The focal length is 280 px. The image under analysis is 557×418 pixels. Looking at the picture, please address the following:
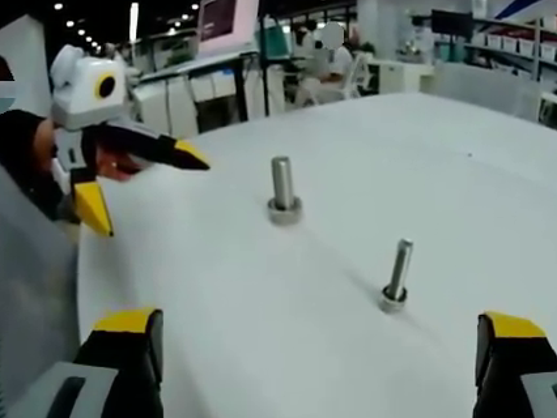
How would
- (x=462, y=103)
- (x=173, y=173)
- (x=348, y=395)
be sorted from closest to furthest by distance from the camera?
(x=348, y=395)
(x=173, y=173)
(x=462, y=103)

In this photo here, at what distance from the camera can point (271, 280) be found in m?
0.22

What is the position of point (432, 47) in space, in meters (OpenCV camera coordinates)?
(2.494, -2.695, 3.525)

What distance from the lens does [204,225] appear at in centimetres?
30.2

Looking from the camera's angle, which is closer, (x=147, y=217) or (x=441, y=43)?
(x=147, y=217)

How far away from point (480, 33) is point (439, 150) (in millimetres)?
5225

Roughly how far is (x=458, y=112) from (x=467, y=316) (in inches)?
29.74

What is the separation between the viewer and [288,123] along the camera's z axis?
627 mm

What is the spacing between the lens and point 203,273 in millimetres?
237

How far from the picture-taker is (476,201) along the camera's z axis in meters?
0.28

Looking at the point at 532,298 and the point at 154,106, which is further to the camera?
the point at 154,106

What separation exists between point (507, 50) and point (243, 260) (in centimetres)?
552.6

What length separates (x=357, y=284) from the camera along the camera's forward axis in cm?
20.9

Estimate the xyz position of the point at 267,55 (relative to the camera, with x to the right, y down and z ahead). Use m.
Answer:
(-0.101, -1.065, 1.726)

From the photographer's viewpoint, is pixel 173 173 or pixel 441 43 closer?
pixel 173 173

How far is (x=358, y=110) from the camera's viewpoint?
706 mm

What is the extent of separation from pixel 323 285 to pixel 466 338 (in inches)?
4.65

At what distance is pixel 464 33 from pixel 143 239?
14.599 feet

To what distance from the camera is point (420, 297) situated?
0.19 m

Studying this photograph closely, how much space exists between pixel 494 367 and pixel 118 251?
32.5cm

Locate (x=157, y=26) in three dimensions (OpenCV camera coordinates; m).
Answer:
(-2.399, -3.350, 4.044)

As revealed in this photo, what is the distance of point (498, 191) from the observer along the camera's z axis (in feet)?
0.97

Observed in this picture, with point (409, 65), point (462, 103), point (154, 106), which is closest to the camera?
point (462, 103)
